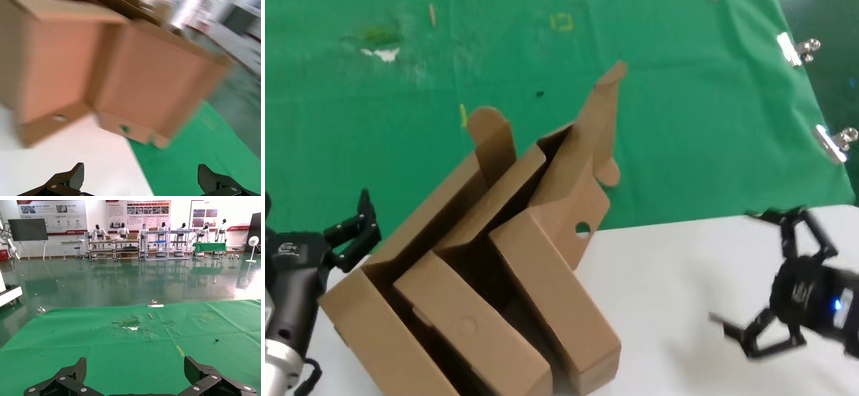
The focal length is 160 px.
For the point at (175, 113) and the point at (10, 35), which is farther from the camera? The point at (175, 113).
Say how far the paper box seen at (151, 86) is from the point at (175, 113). About 93 mm.
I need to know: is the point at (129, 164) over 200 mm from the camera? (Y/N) Y.
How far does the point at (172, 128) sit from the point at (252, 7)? About 6948 mm.
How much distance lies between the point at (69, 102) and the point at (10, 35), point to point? About 199 mm.
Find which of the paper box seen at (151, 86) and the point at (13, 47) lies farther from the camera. The paper box seen at (151, 86).
